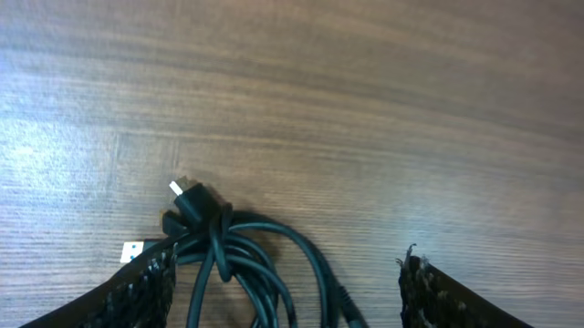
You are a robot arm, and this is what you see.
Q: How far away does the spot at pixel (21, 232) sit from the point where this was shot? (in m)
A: 0.171
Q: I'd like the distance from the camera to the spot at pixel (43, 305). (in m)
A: 0.171
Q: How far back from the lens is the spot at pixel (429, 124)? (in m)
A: 0.248
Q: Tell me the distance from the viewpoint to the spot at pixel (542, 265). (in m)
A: 0.264
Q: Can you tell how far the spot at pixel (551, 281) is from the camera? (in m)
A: 0.265
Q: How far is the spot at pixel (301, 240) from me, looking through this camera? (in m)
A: 0.204
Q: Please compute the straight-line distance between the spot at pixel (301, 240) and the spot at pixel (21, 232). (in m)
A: 0.169
